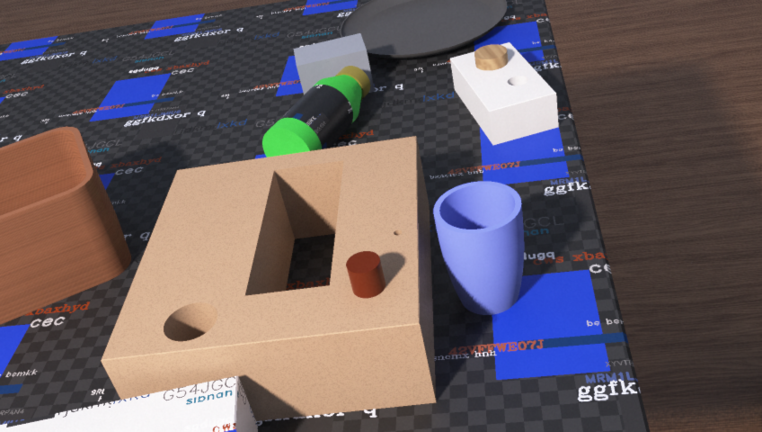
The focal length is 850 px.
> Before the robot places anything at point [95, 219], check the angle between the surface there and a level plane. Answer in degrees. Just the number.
90
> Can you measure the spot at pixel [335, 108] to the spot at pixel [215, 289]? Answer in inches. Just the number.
9.5
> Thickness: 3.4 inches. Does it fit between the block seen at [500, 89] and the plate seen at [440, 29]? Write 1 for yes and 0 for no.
0
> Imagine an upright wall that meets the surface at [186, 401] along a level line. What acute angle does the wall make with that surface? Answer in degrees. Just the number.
90
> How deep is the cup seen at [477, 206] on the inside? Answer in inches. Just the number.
2.4
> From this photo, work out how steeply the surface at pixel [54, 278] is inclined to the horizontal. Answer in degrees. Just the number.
90
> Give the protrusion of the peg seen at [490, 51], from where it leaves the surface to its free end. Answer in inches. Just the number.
0.4
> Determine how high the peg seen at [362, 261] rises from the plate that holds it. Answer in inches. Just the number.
0.7
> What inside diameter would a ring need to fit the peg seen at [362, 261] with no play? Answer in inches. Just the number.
0.7
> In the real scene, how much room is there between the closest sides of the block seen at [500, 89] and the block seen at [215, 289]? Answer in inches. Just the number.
3.3
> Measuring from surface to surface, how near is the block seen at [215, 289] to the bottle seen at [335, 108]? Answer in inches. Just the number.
2.1
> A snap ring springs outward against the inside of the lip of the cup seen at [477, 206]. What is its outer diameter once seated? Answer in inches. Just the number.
1.7
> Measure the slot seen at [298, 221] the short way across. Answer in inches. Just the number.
1.8
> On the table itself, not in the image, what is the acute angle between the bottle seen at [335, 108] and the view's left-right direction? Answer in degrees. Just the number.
64
